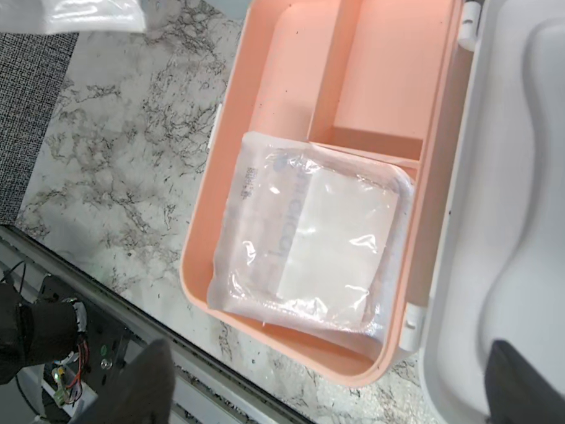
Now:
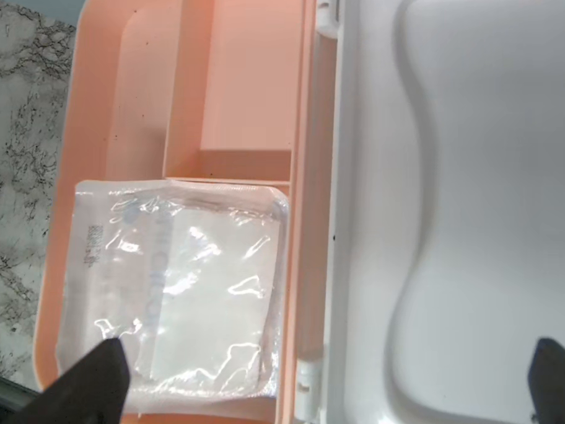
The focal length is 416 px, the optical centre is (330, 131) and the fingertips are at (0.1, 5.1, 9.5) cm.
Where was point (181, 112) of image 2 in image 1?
[327, 92]
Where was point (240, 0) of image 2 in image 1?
[385, 8]
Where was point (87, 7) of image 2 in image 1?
out of view
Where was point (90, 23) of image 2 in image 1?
[257, 11]
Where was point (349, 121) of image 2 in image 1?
[475, 120]
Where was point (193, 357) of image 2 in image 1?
[313, 288]
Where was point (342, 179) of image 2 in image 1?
[462, 167]
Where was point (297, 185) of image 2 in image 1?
[425, 165]
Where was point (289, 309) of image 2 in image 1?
[405, 261]
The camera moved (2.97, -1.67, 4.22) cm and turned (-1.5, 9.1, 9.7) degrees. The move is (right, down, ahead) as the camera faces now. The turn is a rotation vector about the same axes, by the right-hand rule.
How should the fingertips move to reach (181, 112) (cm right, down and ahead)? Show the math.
In image 1: (327, 92)
Lens distortion: small
Corrected for the turn = (327, 92) rotated by (1.5, -9.1, -9.7) degrees = (253, 87)
Parallax in x = 253 - 181 = 72 px
Pixels from centre = 253 - 330 = -77 px
Depth = (focal length × move right - pixels from centre × move ahead) / parallax = (416 × 2.97 - (-77) × 4.22) / 72 = (1235.52 - (-324.94)) / 72 = 1560.46 / 72 = 21.7 cm
Right of the camera = (x - centre x) × depth / focal length = (181 - 330) × 21.7 / 416 = -7.8 cm
Down from the camera = (y - centre y) × depth / focal length = (112 - 131) × 21.7 / 416 = -1.0 cm
From the fingertips = (right, down, depth) - fingertips = (-7.8, -1.0, 21.7) - (0.1, 5.1, 9.5) = (-7.9, -6.1, 12.2) cm
Would the fingertips close on that exact spot? no
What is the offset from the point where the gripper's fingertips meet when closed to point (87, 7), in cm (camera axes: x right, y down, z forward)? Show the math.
In image 1: out of view, so can't triangulate
Depth ≈ 25.3 cm
Right of the camera ≈ -14.8 cm
Down from the camera ≈ -7.1 cm
From the fingertips = (right, down, depth) - fingertips = (-14.8, -7.1, 25.3) - (0.1, 5.1, 9.5) = (-14.9, -12.2, 15.8) cm
Would the fingertips close on that exact spot? no
